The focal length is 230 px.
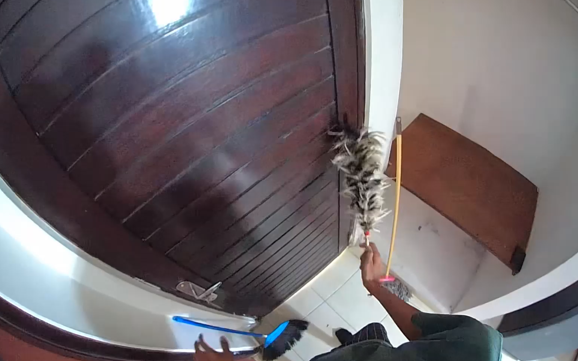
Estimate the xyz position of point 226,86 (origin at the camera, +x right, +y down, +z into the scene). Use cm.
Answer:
(-11.8, -17.3, 39.1)

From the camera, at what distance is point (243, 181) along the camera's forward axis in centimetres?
57.0

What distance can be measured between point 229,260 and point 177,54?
64.6 cm

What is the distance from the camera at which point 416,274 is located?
1360mm

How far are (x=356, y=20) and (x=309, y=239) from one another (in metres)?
0.905

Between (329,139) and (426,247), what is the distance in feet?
4.260

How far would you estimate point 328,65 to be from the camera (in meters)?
0.518

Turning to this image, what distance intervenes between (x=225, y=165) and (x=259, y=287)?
776mm

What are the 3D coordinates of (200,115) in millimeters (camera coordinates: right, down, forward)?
(-163, -118, 389)

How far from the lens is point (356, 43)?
522 millimetres

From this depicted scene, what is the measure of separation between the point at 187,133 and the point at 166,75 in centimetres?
12.0

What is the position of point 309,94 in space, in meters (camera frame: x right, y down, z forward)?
(0.051, -0.215, 0.547)

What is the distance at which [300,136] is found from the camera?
61.4 centimetres

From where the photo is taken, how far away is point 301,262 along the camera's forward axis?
118.1 centimetres

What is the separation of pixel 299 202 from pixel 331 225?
39.9cm

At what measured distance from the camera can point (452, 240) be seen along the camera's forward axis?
54.19 inches

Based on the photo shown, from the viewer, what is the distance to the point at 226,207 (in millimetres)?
586

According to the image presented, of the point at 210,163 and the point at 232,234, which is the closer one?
the point at 210,163

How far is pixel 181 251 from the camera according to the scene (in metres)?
0.567
